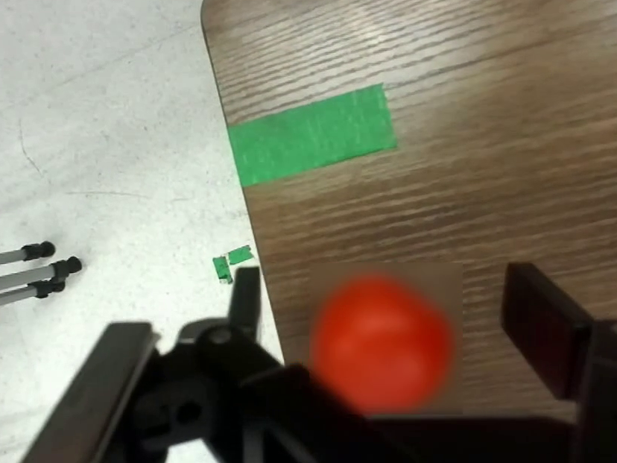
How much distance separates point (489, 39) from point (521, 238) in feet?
0.226

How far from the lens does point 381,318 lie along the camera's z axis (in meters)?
0.164

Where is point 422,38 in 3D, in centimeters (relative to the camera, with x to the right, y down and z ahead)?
(3.9, -6.7, 19.2)

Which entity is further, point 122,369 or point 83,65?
point 83,65

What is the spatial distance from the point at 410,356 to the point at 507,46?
11.0cm

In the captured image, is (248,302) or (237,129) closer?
(248,302)

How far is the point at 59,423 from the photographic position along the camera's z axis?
0.090 metres

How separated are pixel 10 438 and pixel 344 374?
39.31 inches

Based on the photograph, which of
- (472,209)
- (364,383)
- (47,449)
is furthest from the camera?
(472,209)

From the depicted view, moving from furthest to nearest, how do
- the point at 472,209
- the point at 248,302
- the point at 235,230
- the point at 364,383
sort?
the point at 235,230 → the point at 472,209 → the point at 364,383 → the point at 248,302

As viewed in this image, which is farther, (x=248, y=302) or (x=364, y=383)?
(x=364, y=383)

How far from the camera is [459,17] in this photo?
0.190 meters

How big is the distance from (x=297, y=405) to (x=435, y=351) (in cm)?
8.8

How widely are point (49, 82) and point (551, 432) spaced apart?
3.263 feet

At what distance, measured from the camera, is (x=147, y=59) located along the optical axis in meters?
0.884

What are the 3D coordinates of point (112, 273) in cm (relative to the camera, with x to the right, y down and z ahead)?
(-32.6, 7.1, 89.9)

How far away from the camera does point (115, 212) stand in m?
0.900

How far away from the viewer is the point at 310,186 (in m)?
0.200

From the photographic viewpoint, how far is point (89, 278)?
35.65 inches

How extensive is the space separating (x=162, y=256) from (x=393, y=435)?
0.843m

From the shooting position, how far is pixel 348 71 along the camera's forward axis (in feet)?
0.644

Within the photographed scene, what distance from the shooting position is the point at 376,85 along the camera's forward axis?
0.637ft

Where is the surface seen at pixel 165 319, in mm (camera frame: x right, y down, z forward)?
(-235, 144, 885)
